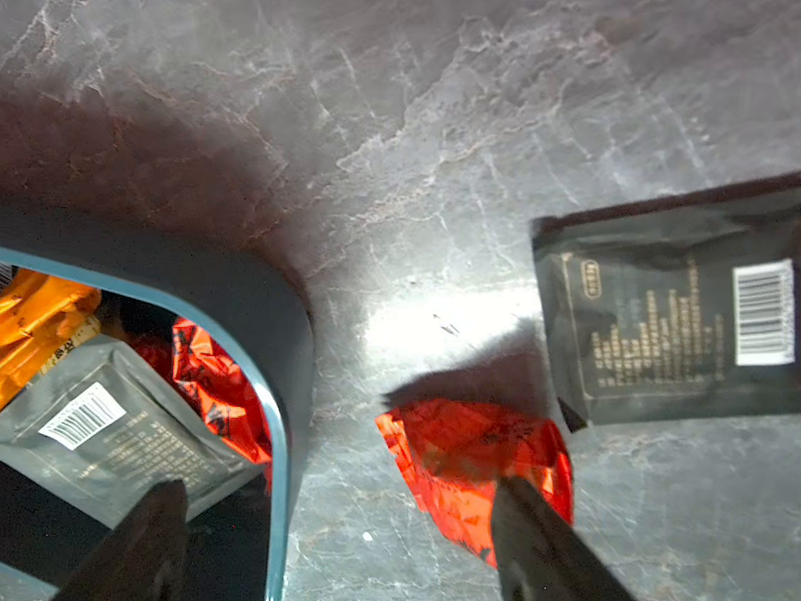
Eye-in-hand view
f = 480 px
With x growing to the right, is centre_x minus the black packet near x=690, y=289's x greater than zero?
no

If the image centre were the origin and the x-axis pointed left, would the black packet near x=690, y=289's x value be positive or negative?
negative

